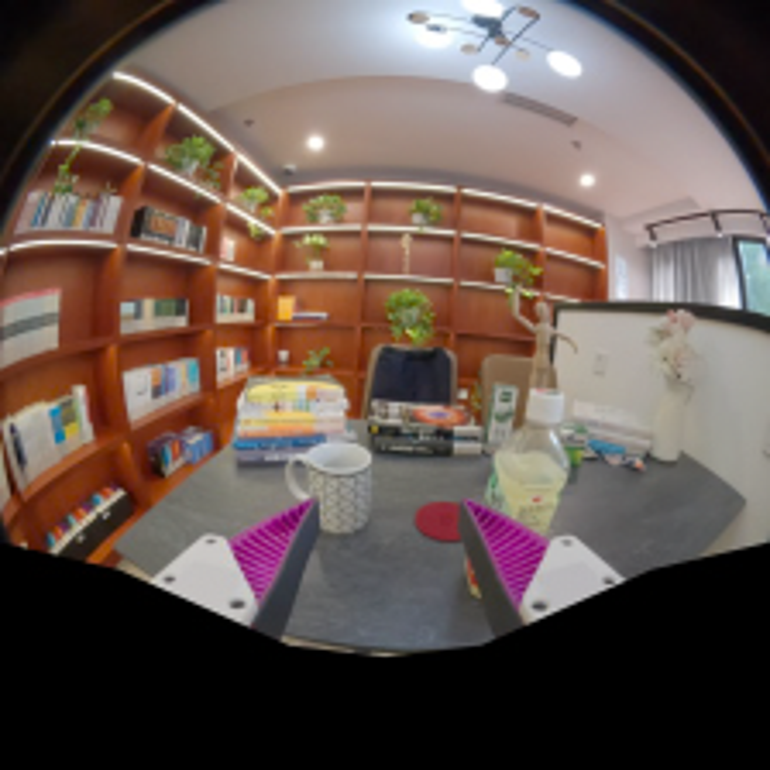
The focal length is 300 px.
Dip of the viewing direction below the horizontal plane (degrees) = 13 degrees
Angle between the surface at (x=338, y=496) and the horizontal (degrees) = 89 degrees
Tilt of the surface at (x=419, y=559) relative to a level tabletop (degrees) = 0 degrees
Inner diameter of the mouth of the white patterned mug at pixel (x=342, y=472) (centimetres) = 7 centimetres
